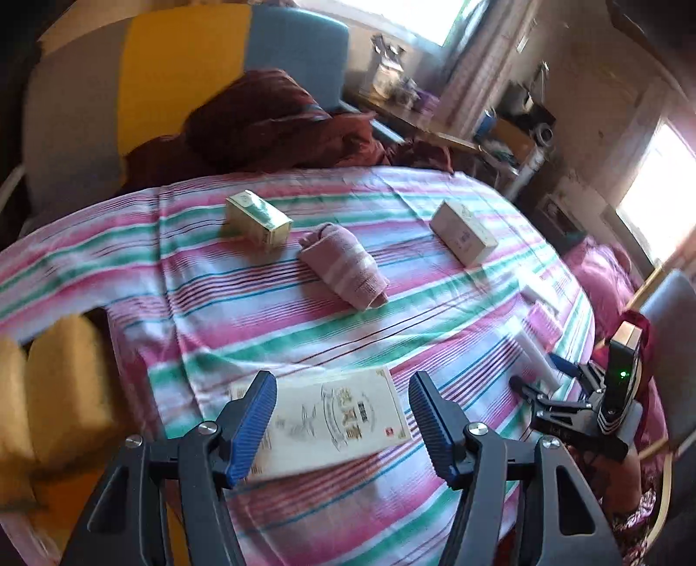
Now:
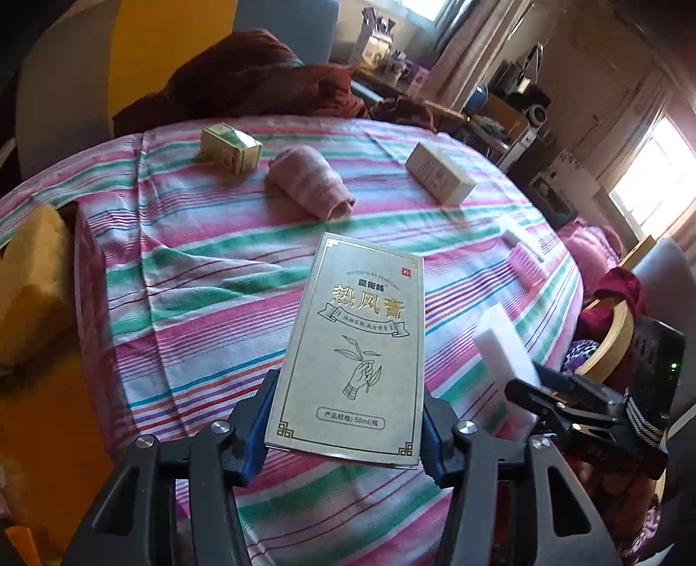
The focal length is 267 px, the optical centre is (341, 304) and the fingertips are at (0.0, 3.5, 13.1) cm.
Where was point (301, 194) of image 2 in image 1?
[337, 283]
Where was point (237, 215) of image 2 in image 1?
[274, 308]
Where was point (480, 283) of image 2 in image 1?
[502, 352]
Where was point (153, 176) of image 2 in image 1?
[178, 253]
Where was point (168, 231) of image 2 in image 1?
[205, 328]
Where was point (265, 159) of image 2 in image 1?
[294, 231]
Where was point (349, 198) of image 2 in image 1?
[385, 286]
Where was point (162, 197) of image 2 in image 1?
[191, 283]
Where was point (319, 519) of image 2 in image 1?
out of view
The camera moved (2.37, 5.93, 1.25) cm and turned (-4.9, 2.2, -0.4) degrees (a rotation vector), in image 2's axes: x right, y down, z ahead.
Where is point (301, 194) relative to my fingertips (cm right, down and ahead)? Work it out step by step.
In image 1: (337, 283)
Lens distortion: too large to triangulate
Depth ≈ 21.9 cm
Right of the camera ≈ -3.5 cm
Down from the camera ≈ -9.7 cm
Offset = (right, down, depth) − fingertips = (-3.5, -9.7, 21.9) − (0.0, 3.5, 13.1) = (-3.5, -13.2, 8.8) cm
Between the fingers? no
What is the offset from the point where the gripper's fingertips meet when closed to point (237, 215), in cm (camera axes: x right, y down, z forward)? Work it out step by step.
In image 1: (274, 308)
Lens distortion: too large to triangulate
Depth ≈ 20.3 cm
Right of the camera ≈ -8.7 cm
Down from the camera ≈ -7.4 cm
Offset = (right, down, depth) − fingertips = (-8.7, -7.4, 20.3) − (0.0, 3.5, 13.1) = (-8.7, -10.9, 7.2) cm
Between the fingers? no
